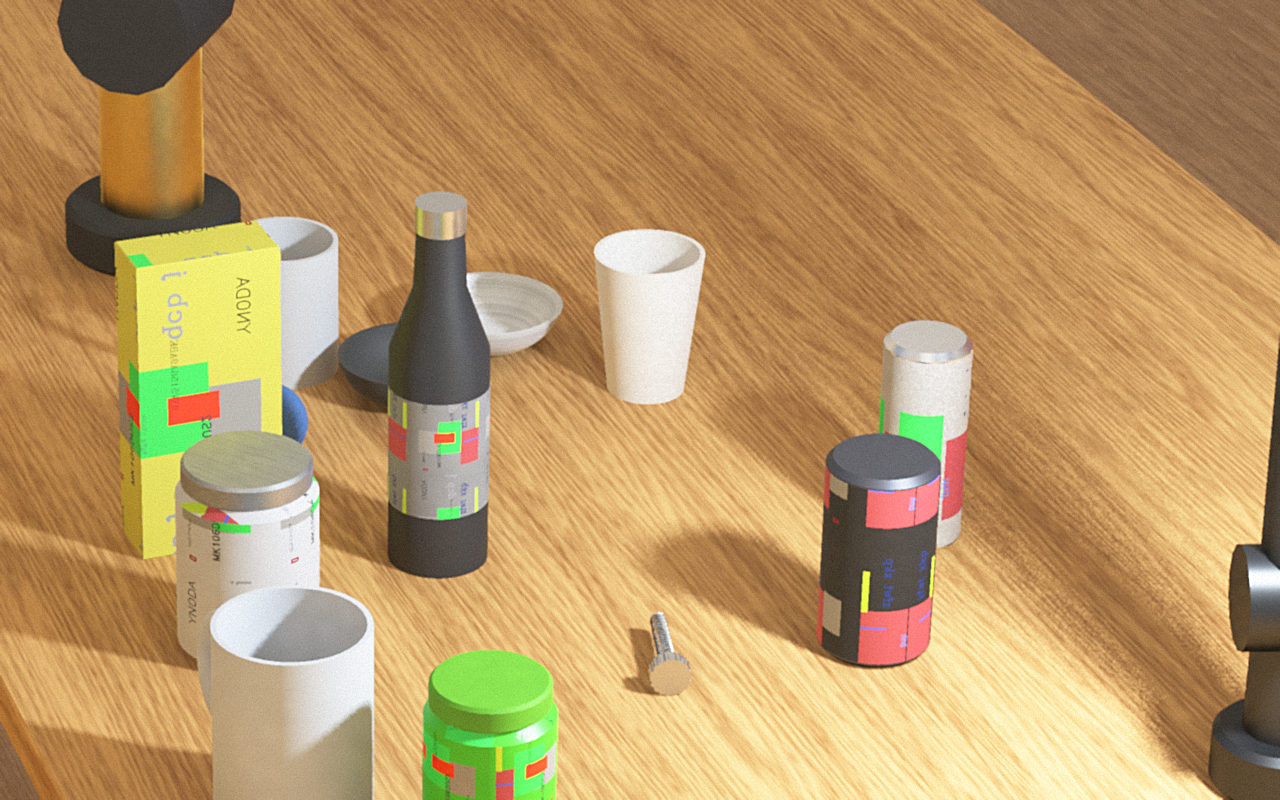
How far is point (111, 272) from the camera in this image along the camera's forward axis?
2.978 metres

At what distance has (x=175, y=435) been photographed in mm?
2603

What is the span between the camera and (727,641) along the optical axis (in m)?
2.564

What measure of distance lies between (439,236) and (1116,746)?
482mm

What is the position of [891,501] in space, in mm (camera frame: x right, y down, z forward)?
(142, 57, 2488)

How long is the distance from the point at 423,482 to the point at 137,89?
0.465 m

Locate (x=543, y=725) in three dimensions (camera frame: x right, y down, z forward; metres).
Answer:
(-0.050, 0.169, 2.294)

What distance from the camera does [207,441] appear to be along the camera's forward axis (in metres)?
2.511

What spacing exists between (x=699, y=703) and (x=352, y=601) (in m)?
0.241

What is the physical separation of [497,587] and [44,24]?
0.945 metres

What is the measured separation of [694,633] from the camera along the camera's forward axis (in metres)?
2.571

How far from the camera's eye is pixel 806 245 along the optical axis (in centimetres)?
306.1

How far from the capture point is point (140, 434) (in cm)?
259.3

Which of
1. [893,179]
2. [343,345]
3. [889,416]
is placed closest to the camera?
[889,416]

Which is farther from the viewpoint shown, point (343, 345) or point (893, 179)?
point (893, 179)

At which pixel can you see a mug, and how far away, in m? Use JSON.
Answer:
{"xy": [289, 695], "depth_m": 2.307}

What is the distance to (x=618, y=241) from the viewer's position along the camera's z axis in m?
2.838

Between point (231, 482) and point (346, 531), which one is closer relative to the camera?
point (231, 482)

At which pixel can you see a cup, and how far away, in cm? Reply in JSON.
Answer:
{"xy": [647, 311], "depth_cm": 279.7}
